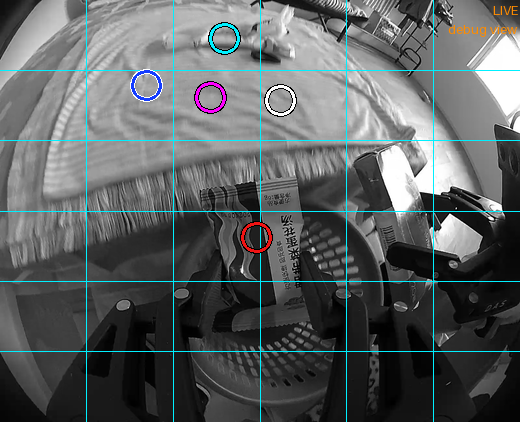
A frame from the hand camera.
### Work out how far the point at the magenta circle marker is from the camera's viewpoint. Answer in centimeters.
18cm.

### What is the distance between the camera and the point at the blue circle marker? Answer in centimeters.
Maybe 16cm.

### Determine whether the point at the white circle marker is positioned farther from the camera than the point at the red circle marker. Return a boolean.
true

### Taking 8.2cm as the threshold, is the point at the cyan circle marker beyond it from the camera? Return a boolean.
true

